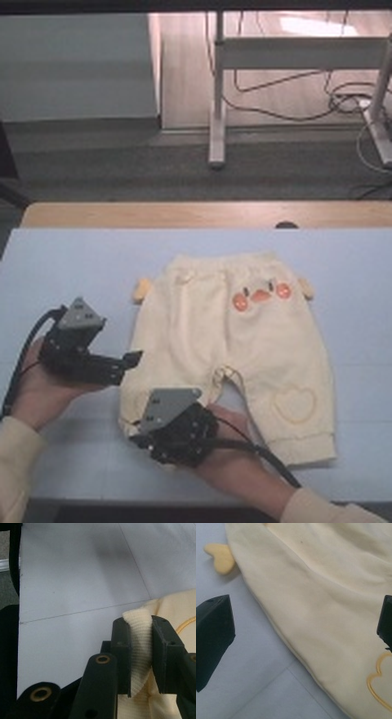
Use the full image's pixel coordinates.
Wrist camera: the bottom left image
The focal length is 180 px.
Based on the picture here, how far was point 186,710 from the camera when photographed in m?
0.06

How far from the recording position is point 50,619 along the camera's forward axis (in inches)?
5.70

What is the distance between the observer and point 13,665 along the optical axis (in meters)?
0.19

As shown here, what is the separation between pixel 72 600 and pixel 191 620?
3.84 inches

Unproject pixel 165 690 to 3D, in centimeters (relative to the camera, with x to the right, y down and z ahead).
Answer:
(2.8, 3.0, 7.2)

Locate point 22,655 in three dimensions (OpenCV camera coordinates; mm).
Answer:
(-52, 24, 132)

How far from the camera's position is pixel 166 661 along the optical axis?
0.231 feet

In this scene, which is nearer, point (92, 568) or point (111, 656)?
point (111, 656)

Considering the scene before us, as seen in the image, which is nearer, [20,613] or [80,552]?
[20,613]

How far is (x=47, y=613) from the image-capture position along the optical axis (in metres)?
0.15

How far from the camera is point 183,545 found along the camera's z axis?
182 millimetres

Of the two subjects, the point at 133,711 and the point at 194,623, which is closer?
the point at 133,711

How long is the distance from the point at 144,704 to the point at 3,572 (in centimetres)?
113.7

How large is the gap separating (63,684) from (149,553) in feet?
0.48

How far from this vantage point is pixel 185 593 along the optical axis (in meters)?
0.14

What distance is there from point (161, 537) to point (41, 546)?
128 mm

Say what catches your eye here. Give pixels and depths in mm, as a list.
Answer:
- ribbed cuff (136, 621): 91 mm

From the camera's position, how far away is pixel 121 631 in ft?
0.28
